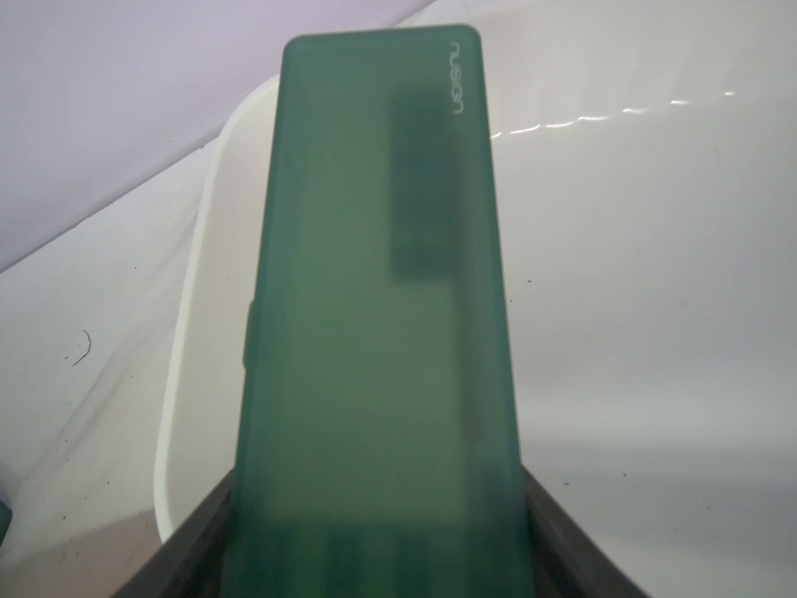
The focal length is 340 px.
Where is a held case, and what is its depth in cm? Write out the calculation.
Position in the image: (375, 311)
Opposite edges: (249, 311), (505, 311)
Size in the image = 505 - 249 = 256 px
True size ≈ 6.9 cm
Distance = focal length × true size / size in the image = 340 × 6.9 / 256 = 9.2 cm
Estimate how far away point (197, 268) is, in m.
0.185
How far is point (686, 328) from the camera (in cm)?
15.9
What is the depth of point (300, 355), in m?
0.089
